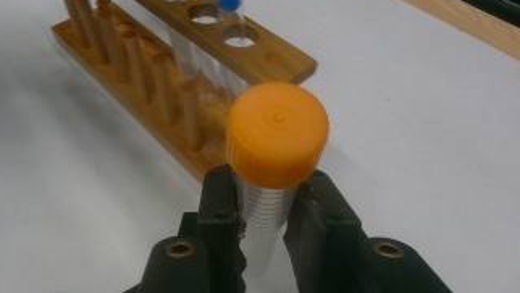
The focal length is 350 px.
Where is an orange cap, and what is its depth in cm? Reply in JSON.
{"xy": [278, 122], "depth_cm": 5.7}
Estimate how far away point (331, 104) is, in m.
0.295
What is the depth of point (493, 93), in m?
0.309
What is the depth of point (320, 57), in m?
0.329
